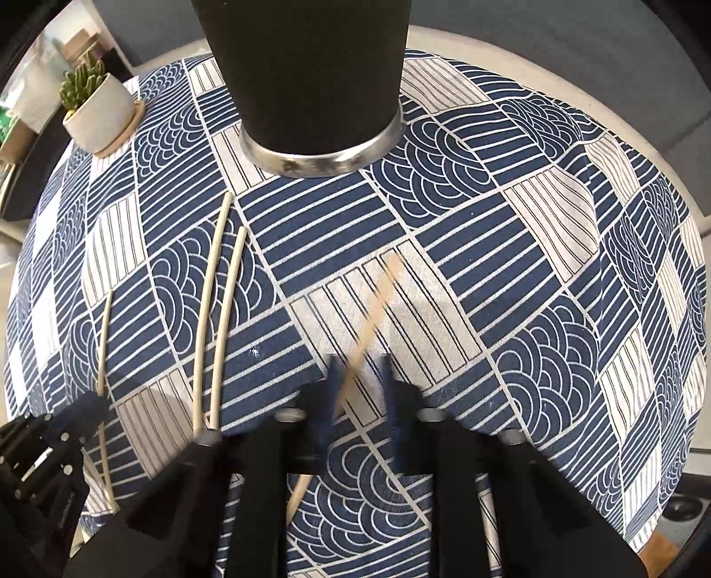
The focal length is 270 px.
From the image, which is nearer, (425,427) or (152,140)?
(425,427)

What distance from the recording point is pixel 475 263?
13.9 cm

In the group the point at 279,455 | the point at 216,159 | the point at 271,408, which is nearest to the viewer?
the point at 279,455

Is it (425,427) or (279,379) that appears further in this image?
(279,379)

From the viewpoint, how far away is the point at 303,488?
0.377 feet

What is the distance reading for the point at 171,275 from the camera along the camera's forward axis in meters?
0.14

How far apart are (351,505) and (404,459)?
0.08m

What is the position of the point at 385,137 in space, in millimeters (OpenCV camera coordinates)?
(19, -98, 149)

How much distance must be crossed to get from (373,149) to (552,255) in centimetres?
13.0

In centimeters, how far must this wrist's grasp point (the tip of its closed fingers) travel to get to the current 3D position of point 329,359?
1.5

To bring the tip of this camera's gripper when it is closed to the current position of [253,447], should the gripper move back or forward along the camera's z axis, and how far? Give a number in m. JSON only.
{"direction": "back", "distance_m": 0.066}

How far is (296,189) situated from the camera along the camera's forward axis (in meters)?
0.15

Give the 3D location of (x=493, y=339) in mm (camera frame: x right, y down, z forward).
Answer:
(73, 23, 130)

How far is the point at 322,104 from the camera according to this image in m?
0.11

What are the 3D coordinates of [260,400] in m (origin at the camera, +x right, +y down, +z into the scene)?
(-0.048, 0.053, 0.126)

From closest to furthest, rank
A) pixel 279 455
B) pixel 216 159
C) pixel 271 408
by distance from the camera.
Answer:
pixel 279 455 < pixel 271 408 < pixel 216 159

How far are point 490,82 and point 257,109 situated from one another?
0.21 meters

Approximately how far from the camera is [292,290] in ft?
0.45

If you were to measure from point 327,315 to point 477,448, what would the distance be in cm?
9.2

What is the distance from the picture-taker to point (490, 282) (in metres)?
0.14

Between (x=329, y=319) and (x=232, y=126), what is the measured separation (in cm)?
16.5

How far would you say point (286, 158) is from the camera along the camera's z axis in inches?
5.71

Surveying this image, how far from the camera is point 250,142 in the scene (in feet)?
0.49

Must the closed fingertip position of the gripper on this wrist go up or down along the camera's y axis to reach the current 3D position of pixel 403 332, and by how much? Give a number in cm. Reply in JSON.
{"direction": "up", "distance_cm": 1.9}

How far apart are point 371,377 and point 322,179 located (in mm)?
113

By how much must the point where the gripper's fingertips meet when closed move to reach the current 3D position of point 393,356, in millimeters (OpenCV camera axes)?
(17, -7, 1)
